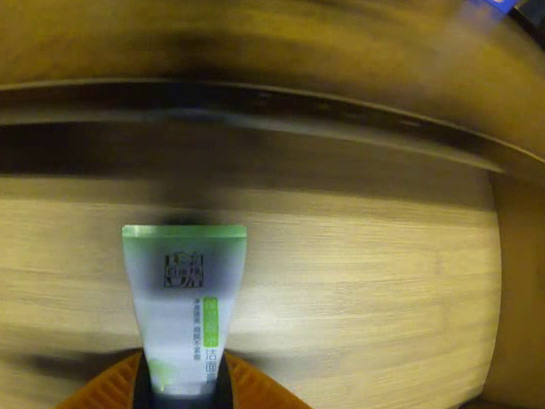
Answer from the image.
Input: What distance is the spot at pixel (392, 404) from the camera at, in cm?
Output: 14.7 cm
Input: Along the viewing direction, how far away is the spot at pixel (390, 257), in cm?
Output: 15.2 cm
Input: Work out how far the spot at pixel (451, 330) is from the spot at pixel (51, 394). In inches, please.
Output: 8.7 in
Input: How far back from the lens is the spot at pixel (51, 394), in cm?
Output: 10.1 cm
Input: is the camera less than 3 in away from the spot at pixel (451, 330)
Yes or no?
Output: No
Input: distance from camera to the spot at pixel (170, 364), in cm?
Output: 10.3 cm
